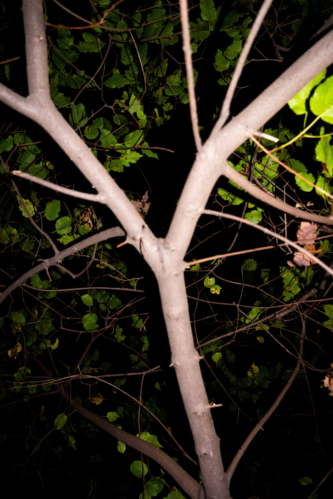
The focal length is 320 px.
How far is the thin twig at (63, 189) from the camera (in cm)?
80.0
